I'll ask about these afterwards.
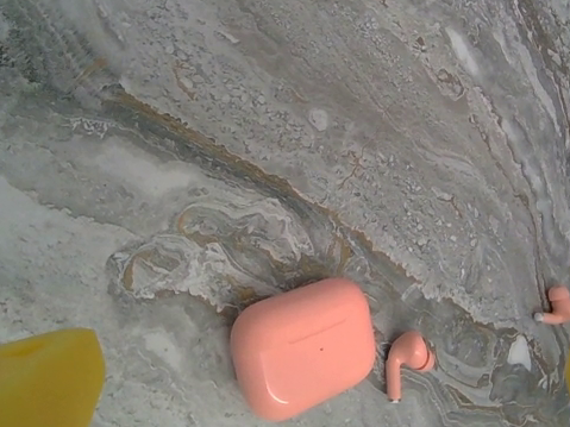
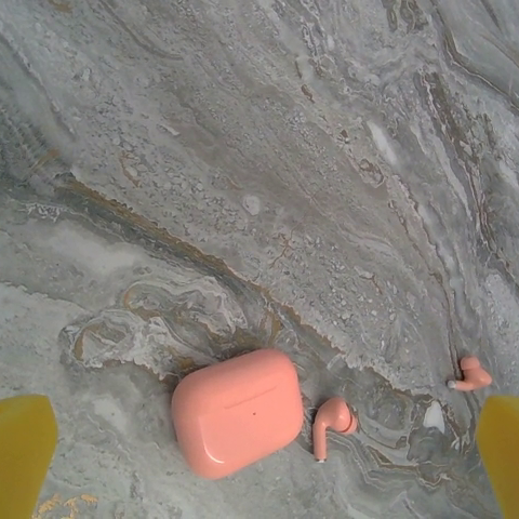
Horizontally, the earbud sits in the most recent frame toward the right.
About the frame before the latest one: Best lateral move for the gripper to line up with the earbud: right.
